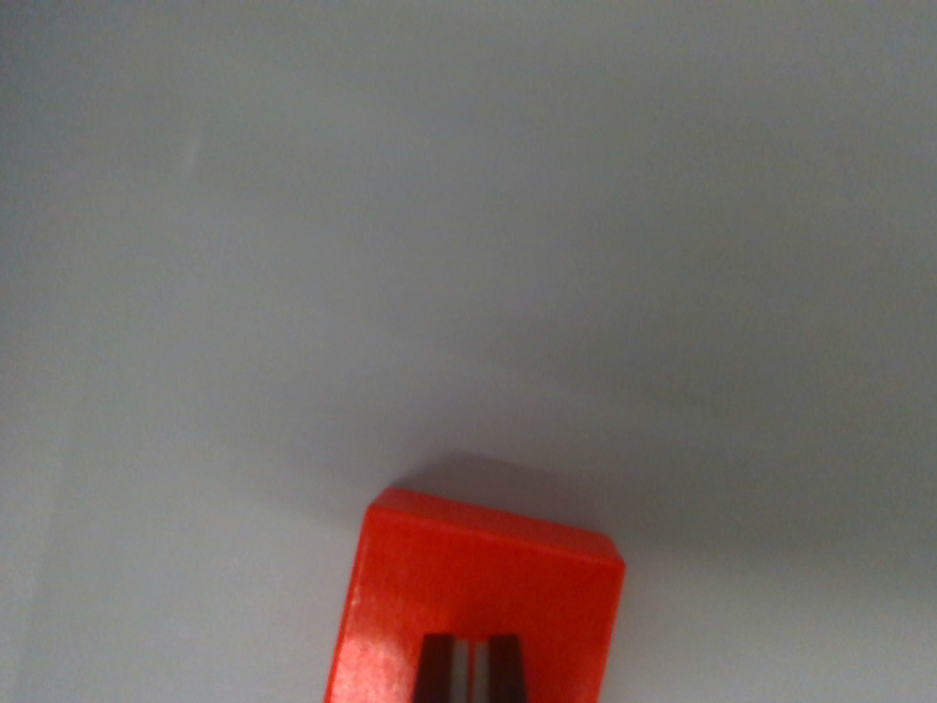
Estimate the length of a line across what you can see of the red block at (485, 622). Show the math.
Actual size ~ 4.4 cm
Edge pixels: (349, 592), (608, 649)
Size in pixels = sqrt((608 - 349)**2 + (649 - 592)**2) = 265 px
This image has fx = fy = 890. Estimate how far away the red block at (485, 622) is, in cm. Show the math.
Distance = focal length * actual size / size in pixels = 890 * 4.4 / 265 = 14.8 cm
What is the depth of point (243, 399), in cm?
16.9
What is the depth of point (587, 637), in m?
0.15
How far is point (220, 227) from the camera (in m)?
0.17
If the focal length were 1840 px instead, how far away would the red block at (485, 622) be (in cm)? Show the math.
Distance = focal length * actual size / size in pixels = 1840 * 4.4 / 265 = 30.6 cm
